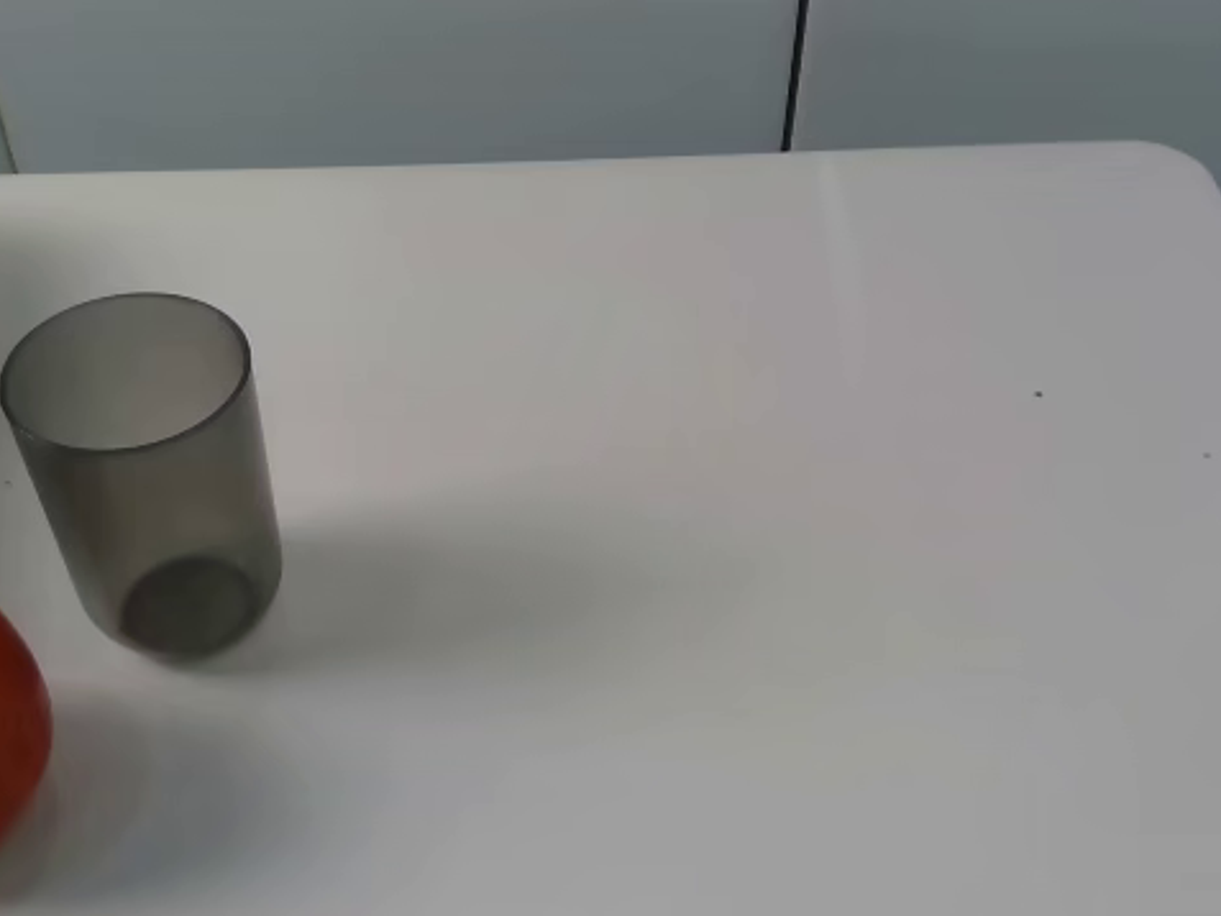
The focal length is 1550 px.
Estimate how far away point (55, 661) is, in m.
0.493
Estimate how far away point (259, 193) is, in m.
0.667
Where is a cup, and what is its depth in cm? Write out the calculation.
Location: (129, 395)
Edges: (113, 298), (168, 655)
Span in the image = sqrt((168 - 113)**2 + (655 - 298)**2) = 361 px
Physical span ~ 11.0 cm
Depth = focal length * physical span / span in the image = 1550 * 11.0 / 361 = 47.2 cm
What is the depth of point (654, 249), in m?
0.626
